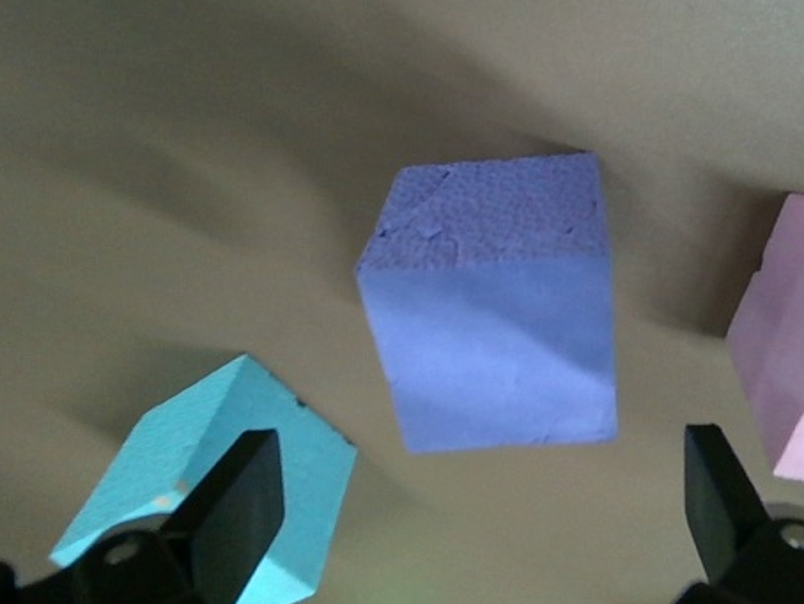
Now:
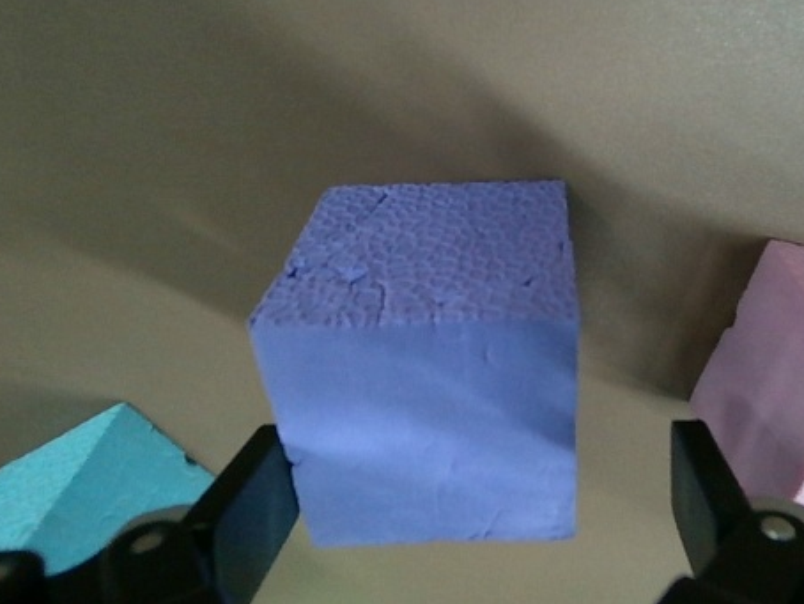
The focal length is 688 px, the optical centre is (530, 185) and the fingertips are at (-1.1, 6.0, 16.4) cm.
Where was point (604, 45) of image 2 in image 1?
[642, 34]
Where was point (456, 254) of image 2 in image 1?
[510, 213]
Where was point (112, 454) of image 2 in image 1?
[242, 394]
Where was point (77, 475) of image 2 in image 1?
[219, 409]
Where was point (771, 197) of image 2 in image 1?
[788, 156]
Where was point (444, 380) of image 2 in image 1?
[508, 310]
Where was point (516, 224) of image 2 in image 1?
[557, 188]
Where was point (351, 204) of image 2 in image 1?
[421, 180]
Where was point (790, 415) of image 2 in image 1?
out of view
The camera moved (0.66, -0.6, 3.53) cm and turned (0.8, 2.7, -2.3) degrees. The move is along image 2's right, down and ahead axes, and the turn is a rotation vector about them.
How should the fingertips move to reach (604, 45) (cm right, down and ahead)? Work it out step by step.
Same point in image 1: (642, 34)
Lens distortion: small
Without the rotation = (642, 34) rotated by (-0.8, -2.7, 2.3) degrees = (614, 49)
Shift in x = 614 − 604 = 10 px
Pixels from centre = 614 − 530 = 84 px
Depth = (focal length × move right − pixels from centre × move ahead) ÷ shift = (688 × 0.66 − 84 × 3.53) ÷ 10 = (454.08 − 296.52) ÷ 10 = 157.56 ÷ 10 = 15.8 cm
Right of the camera = (x − centre x) × depth ÷ focal length = (604 − 530) × 15.8 ÷ 688 = 1.7 cm
Down from the camera = (y − centre y) × depth ÷ focal length = (45 − 185) × 15.8 ÷ 688 = -3.2 cm
From the fingertips = (right, down, depth) − fingertips = (1.7, -3.2, 15.8) − (-1.1, 6.0, 16.4) = (2.8, -9.2, -0.6) cm
Would the fingertips close on that exact spot? no
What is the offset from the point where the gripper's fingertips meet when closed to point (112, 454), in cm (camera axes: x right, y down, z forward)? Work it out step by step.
Same point in image 1: (242, 394)
Lens distortion: small
Without the rotation = (242, 394) rotated by (-0.8, -2.7, 2.3) degrees = (193, 396)
Shift in x = 193 − 112 = 81 px
Pixels from centre = 193 − 530 = -337 px
Depth = (focal length × move right − pixels from centre × move ahead) ÷ shift = (688 × 0.66 − (-337) × 3.53) ÷ 81 = (454.08 − (-1189.61)) ÷ 81 = 1643.69 ÷ 81 = 20.3 cm
Right of the camera ≈ -12.5 cm
Down from the camera ≈ 8.0 cm
From the fingertips = (right, down, depth) − fingertips = (-12.5, 8.0, 20.3) − (-1.1, 6.0, 16.4) = (-11.4, 2.0, 3.9) cm
Would the fingertips close on that exact spot? no
